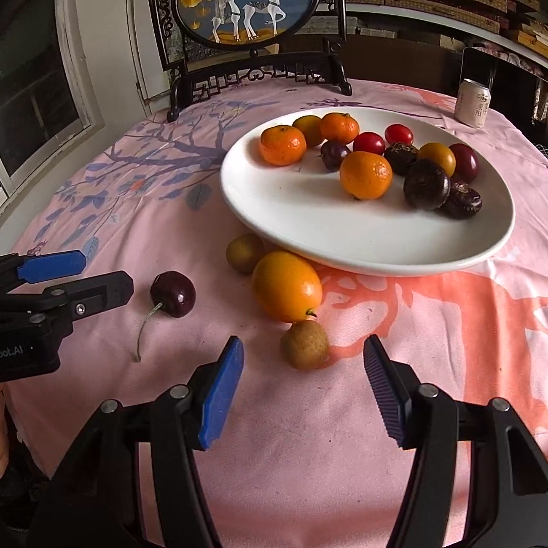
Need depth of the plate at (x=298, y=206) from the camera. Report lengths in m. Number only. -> 0.196
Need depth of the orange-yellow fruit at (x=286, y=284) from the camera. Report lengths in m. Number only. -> 0.127
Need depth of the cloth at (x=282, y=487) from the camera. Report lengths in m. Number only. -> 0.090
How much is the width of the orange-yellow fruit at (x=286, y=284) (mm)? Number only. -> 39
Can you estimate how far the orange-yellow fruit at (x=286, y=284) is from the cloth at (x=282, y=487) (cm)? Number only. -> 10.1
